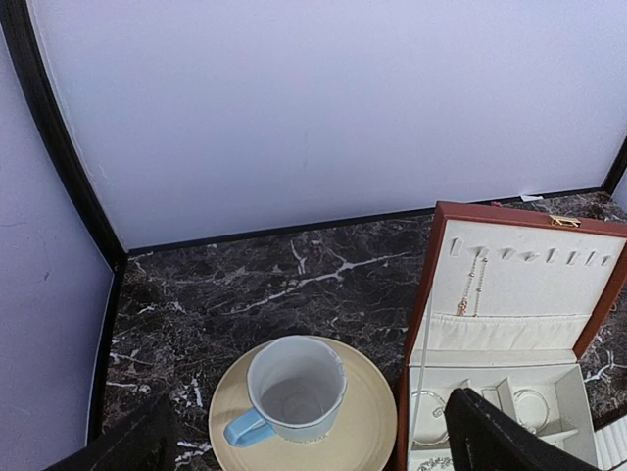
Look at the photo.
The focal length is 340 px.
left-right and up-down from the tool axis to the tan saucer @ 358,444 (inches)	2.1 right / 9.3 down
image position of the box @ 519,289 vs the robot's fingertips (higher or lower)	higher
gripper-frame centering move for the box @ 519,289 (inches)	8.1 right / 2.9 down
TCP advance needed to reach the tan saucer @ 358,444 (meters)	0.129
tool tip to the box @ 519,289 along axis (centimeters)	17.4
